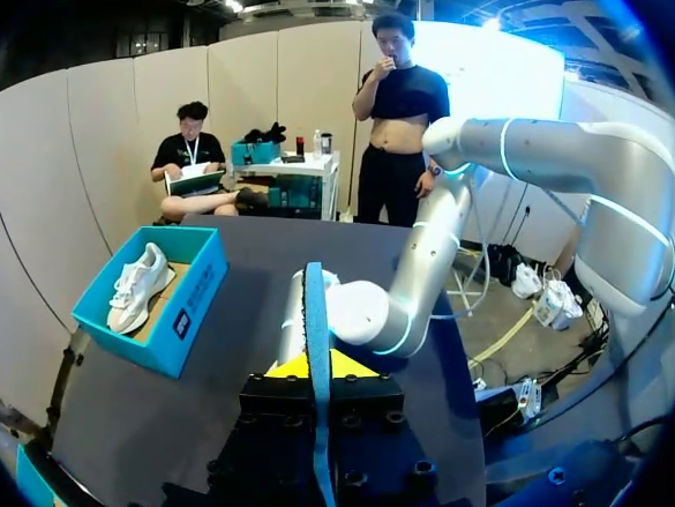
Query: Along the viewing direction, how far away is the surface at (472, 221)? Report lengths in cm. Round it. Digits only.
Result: 204
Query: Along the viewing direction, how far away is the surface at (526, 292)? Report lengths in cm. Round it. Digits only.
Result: 167
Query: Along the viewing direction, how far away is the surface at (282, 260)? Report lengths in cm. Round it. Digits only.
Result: 73
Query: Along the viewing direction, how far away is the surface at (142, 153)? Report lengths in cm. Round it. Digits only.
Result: 157
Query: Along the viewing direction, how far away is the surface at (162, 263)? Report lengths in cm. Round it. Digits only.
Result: 55
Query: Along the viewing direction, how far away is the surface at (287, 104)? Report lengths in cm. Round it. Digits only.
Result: 181
